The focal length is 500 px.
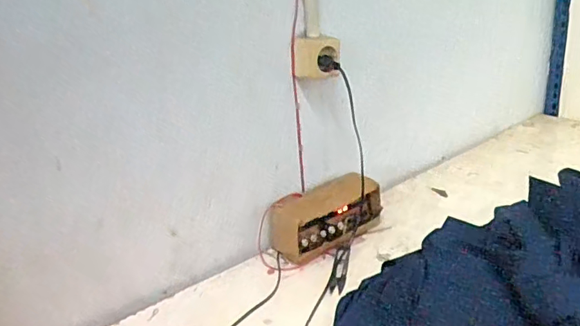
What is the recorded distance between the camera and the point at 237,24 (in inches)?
27.26

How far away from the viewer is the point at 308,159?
2.679 ft

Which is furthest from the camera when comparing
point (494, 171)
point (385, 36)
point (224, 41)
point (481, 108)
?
point (481, 108)

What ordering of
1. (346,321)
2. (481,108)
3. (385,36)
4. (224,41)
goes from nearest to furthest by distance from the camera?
(346,321)
(224,41)
(385,36)
(481,108)

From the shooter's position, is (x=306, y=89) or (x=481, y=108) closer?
(x=306, y=89)

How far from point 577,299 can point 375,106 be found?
46.1 cm

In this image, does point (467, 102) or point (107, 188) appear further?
point (467, 102)

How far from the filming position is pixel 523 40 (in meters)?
1.106

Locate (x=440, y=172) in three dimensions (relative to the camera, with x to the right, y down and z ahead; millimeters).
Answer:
(300, 18, 990)

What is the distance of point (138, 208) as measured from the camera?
66.8cm

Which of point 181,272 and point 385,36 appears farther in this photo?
point 385,36

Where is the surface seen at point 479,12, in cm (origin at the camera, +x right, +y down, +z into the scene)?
(38.0, -30.3, 99.8)

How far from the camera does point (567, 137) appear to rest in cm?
107.8

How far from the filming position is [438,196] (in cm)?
89.3

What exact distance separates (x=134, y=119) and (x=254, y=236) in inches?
10.57

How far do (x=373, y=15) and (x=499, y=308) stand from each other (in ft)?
1.630

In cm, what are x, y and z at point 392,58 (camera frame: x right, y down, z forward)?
(18.2, -18.5, 88.0)

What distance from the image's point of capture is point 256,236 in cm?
78.0

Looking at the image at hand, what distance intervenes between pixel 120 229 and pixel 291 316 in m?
0.251

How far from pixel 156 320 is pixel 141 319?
21 millimetres

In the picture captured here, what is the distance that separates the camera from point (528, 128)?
1136mm

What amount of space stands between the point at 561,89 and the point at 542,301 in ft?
2.589

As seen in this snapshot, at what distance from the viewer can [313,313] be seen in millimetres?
655
